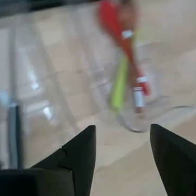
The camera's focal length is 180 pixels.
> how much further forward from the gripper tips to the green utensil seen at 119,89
Something like 21.9 cm.
